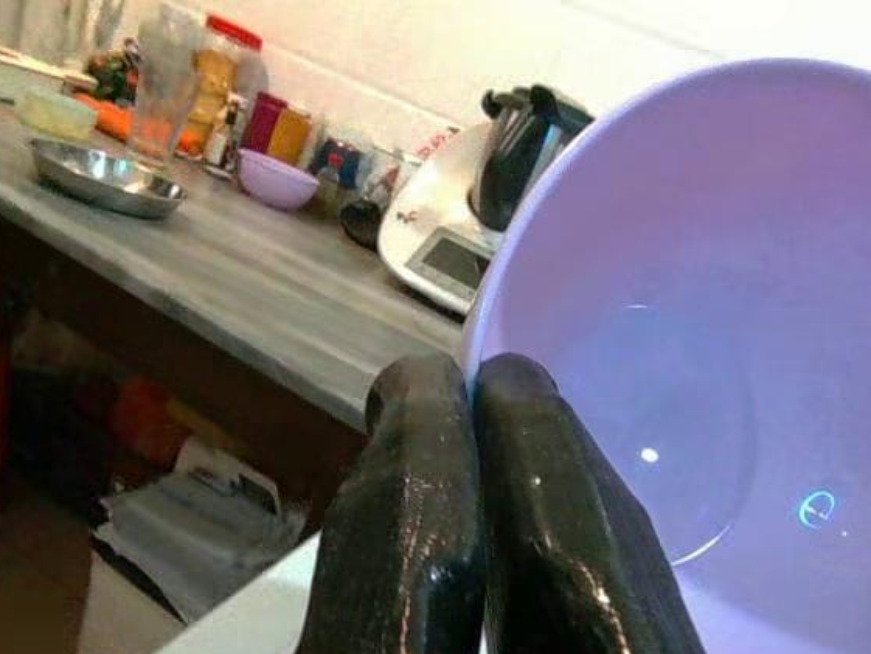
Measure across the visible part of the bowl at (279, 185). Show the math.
Physical size ≈ 11.7 cm
Opposite edges: (239, 168), (309, 198)
Size in the image = √((309 - 239)² + (198 - 168)²) = 76 px
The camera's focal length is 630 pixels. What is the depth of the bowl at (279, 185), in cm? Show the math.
Depth = focal length × physical size / size in the image = 630 × 11.7 / 76 = 97.0 cm
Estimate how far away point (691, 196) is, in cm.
12.3
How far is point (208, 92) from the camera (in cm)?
113.3
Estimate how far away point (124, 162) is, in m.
0.70
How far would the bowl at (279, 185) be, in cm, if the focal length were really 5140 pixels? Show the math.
Depth = focal length × physical size / size in the image = 5140 × 11.7 / 76 = 791.3 cm
